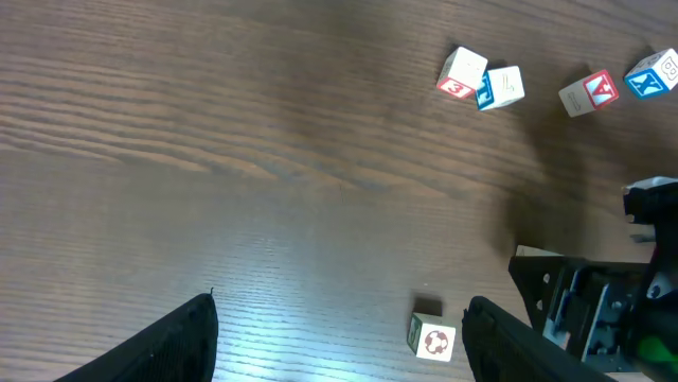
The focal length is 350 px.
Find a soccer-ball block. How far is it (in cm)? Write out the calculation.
Position in the image: (431, 333)
Opposite edges: (408, 333), (453, 341)
Span in pixels = sqrt((453 - 408)^2 + (341 - 333)^2) = 46 px
True span ≈ 3.9 cm
Distance = focal length * true span / span in pixels = 350 * 3.9 / 46 = 29.7 cm
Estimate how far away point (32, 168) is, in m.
0.288
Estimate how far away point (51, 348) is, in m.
0.285
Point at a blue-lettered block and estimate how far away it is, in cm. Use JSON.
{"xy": [646, 84], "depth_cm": 33.7}
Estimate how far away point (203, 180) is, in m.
0.303
